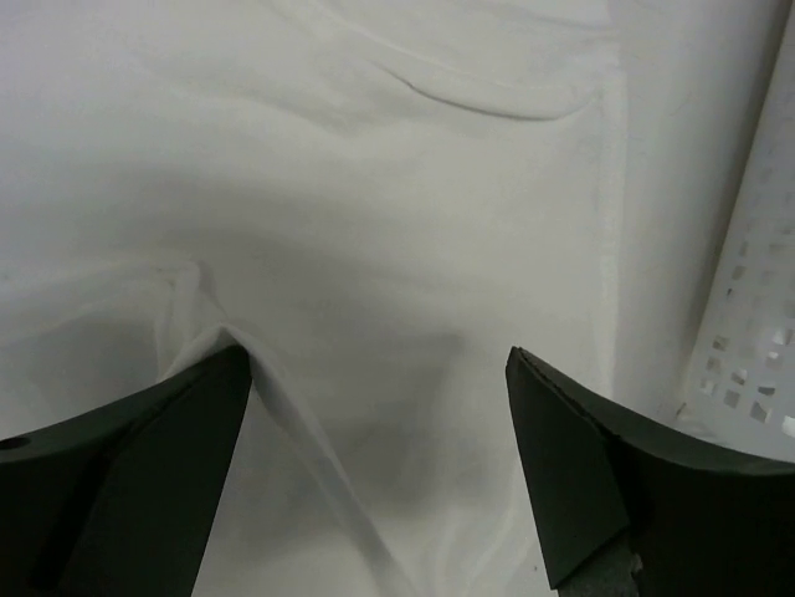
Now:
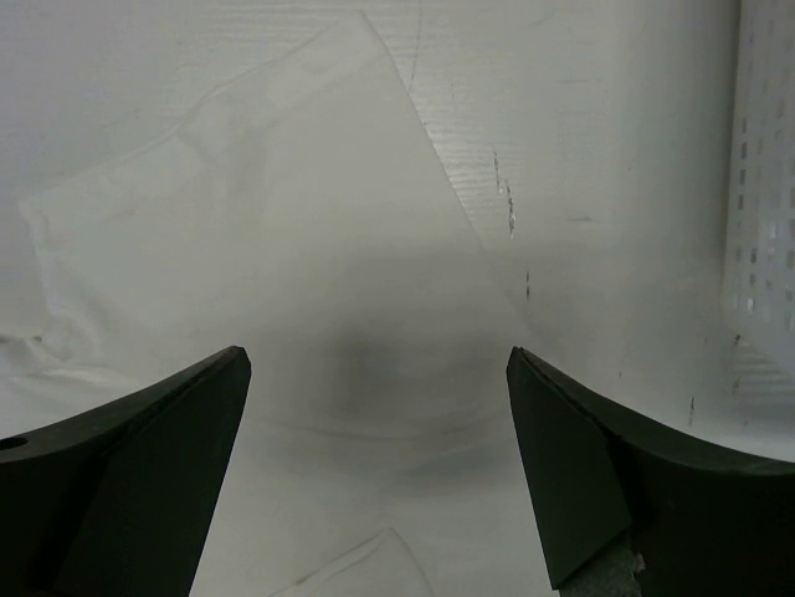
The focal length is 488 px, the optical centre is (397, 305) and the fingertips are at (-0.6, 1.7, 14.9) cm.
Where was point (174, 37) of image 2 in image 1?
out of view
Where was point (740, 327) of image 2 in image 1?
[695, 404]
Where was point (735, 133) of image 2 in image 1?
[732, 232]
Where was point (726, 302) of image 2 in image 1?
[687, 382]
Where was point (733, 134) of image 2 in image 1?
[728, 232]
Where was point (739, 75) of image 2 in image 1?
[746, 177]
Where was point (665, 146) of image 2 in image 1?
[674, 224]
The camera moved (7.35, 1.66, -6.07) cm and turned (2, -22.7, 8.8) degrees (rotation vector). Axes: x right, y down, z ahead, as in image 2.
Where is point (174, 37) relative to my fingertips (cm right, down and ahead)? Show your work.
Same point in image 1: out of view, so can't triangulate
Depth by eye ~ 20.4 cm
Right of the camera ~ -9.5 cm
Down from the camera ~ -11.4 cm
Offset = (right, down, depth) - fingertips = (-9.5, -11.4, 20.4) - (-0.6, 1.7, 14.9) = (-8.9, -13.1, 5.5) cm
Is that point where the fingertips would close? no
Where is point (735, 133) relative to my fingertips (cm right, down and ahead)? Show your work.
Same point in image 1: (732, 232)
Lens distortion: small
Without the rotation = (732, 232) rotated by (-2, 22.7, -8.8) degrees = (1119, 122)
Parallax in x = 1119 - 735 = 384 px
Pixels from centre = 1119 - 397 = 722 px
Depth = (focal length * move right - pixels from centre * move ahead) / parallax = (488 * 7.35 - 722 * (-6.07)) / 384 = (3586.8 - (-4382.54)) / 384 = 7969.34 / 384 = 20.8 cm
Right of the camera ~ 14.6 cm
Down from the camera ~ -7.4 cm
Offset = (right, down, depth) - fingertips = (14.6, -7.4, 20.8) - (-0.6, 1.7, 14.9) = (15.2, -9.1, 5.9) cm
Is that point where the fingertips would close? no
